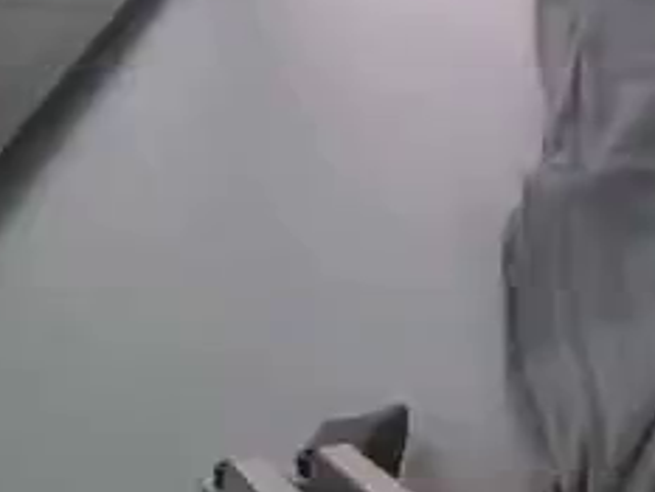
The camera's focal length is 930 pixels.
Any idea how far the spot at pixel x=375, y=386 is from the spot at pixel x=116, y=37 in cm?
24.4 centimetres

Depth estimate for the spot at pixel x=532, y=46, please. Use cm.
42.1 centimetres

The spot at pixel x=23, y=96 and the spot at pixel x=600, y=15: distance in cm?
26.8 centimetres

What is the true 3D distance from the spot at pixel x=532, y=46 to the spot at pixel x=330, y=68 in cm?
9.6 centimetres

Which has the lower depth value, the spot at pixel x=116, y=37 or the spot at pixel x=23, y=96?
the spot at pixel x=23, y=96

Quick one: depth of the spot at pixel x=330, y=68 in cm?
40.2 centimetres

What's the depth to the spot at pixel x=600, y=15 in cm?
45.2 centimetres

